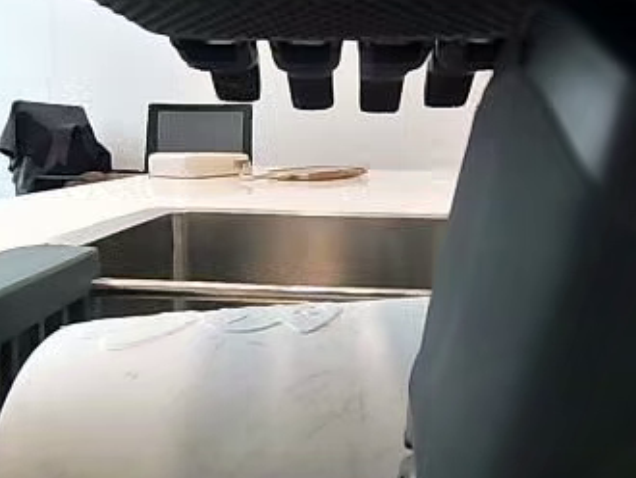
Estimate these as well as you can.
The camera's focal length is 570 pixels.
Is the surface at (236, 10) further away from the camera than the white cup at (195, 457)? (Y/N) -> N
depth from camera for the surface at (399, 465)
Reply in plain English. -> In this image, the depth of the surface at (399, 465) is roughly 4.4 inches.
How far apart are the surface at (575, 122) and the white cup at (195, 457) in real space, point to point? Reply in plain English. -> The vector from the surface at (575, 122) to the white cup at (195, 457) has a length of 3.8 inches.
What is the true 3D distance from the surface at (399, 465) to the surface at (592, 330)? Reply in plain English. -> The straight-line distance between the surface at (399, 465) and the surface at (592, 330) is 2.8 inches.
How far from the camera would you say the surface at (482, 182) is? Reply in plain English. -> In camera coordinates, the surface at (482, 182) has a depth of 2.4 inches.
